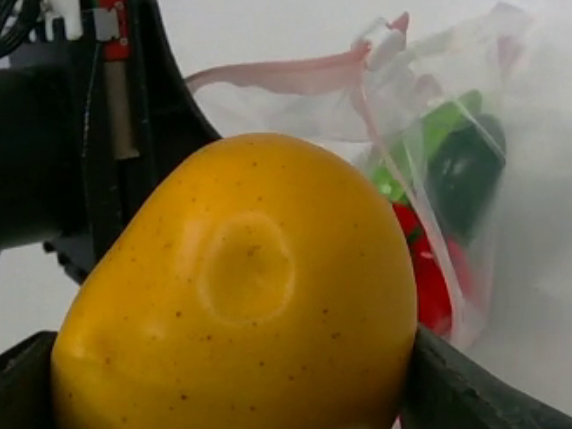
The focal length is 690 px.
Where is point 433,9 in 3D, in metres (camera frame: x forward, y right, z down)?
(0.492, 0.102, -0.142)

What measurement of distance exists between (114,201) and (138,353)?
9.6 cm

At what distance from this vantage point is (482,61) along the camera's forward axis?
1.494 feet

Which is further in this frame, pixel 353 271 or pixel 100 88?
pixel 100 88

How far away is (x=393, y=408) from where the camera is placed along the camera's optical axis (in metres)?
0.13

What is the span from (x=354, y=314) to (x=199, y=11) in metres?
0.58

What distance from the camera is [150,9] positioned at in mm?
204

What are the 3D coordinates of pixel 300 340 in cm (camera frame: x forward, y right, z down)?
(11.5, 0.2, 2.1)

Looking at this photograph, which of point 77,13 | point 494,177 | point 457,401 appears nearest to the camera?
point 457,401

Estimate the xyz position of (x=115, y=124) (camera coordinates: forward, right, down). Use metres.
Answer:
(0.198, -0.049, -0.026)

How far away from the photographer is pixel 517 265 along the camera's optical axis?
15.63 inches

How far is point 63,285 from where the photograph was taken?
647mm

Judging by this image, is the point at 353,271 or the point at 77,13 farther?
the point at 77,13

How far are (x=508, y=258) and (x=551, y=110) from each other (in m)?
0.09

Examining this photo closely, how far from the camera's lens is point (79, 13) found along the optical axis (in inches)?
7.38

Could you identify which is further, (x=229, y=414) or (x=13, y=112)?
(x=13, y=112)

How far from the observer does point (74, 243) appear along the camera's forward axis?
21.2 centimetres

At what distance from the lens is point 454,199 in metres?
0.36

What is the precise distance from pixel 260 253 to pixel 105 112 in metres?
0.10

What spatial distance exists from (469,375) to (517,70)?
365mm

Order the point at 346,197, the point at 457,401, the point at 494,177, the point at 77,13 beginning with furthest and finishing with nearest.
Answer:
the point at 494,177
the point at 77,13
the point at 346,197
the point at 457,401

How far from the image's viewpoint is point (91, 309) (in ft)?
0.41
